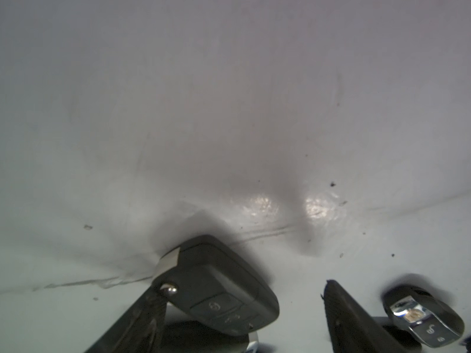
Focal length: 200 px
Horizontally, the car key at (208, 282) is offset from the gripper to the left.
